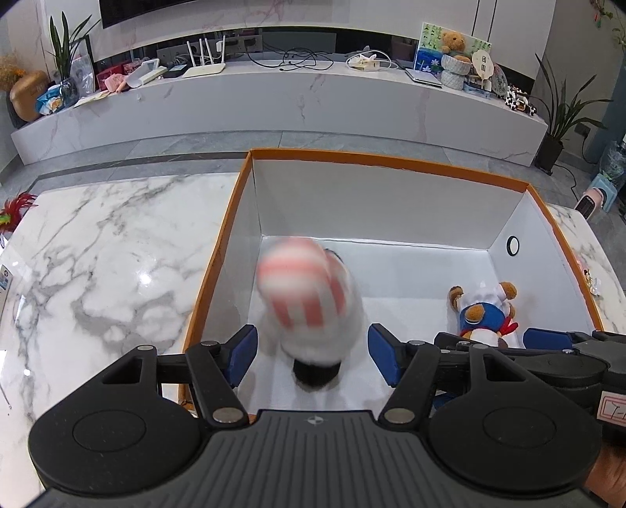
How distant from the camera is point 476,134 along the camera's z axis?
121.4 cm

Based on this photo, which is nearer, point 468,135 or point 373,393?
point 373,393

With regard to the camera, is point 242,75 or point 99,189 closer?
point 99,189

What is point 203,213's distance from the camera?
0.35m

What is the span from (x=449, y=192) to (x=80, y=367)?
42.1cm

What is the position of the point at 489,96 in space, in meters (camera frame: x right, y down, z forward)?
(0.897, -0.838, 1.116)

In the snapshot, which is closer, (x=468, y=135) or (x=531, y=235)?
(x=531, y=235)

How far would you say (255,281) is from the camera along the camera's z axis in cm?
29.0

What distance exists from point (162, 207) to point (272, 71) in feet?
3.32

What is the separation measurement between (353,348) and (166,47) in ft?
5.55

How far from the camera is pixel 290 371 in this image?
235 mm

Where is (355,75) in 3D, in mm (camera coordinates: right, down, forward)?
(177, -802, 1069)

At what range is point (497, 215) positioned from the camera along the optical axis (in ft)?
0.92

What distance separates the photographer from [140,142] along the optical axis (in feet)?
4.12

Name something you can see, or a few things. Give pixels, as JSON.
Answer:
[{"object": "striped toy", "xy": [308, 297]}]

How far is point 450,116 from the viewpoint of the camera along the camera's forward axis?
1.16 meters

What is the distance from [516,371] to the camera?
0.232ft

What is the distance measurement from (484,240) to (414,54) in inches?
54.40
